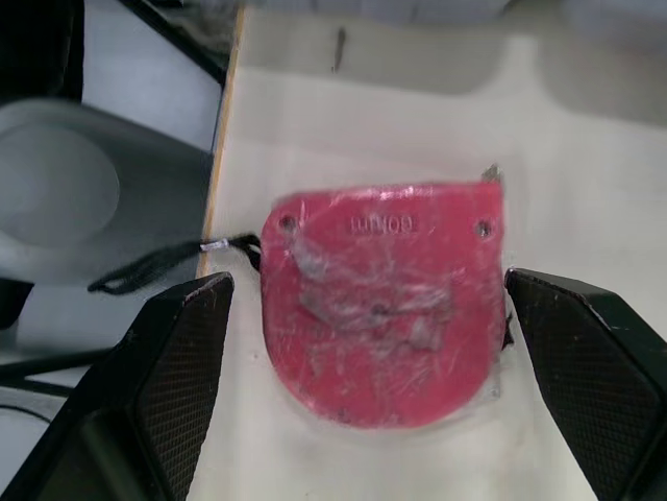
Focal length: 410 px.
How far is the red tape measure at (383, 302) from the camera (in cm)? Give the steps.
Physical size ≈ 5.4 cm
Edges: (379, 187), (388, 427)
Size in pixels = √((388 - 379)² + (427 - 187)²) = 240 px
Depth = focal length · physical size / size in pixels = 410 · 5.4 / 240 = 9.2 cm
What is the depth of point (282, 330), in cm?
9.1
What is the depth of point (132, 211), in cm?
21.6
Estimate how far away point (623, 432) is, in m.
0.061
